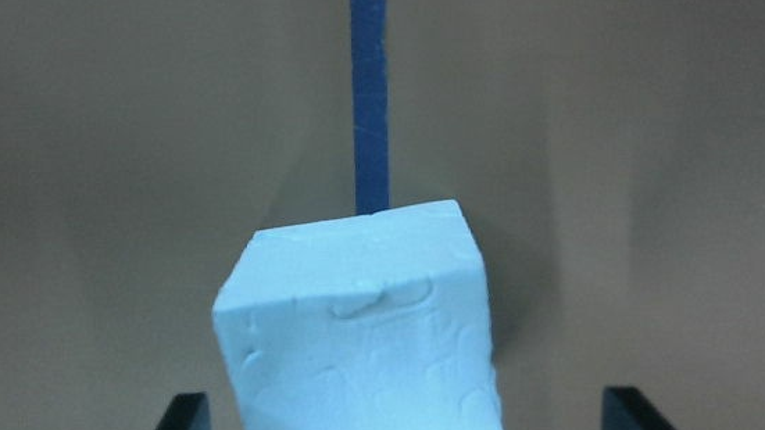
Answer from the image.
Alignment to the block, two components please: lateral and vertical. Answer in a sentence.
Depth aside, aligning with the block needs a move of 0.5 inches left and 1.1 inches up.

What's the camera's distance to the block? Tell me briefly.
The block sits 5.4 inches from the camera.

